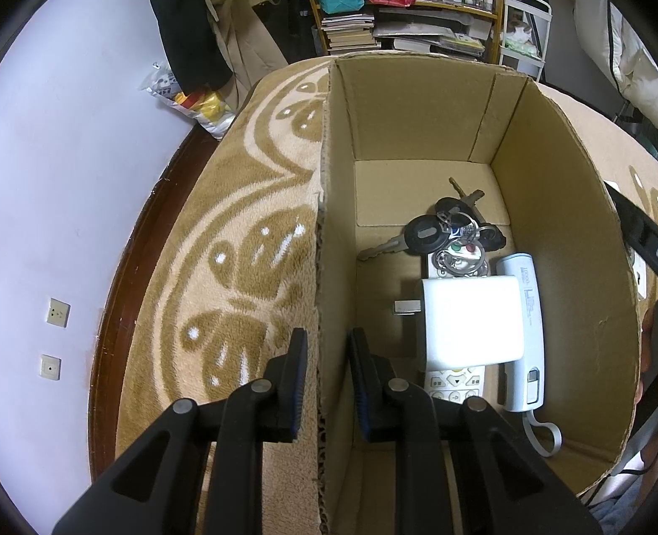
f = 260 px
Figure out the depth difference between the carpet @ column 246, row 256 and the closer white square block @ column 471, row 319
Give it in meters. 0.108
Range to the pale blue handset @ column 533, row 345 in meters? 0.124
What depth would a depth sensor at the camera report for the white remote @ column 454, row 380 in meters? 0.138
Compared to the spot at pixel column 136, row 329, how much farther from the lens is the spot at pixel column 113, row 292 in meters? 0.512
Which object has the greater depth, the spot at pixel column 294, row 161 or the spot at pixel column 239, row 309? spot at pixel column 294, row 161
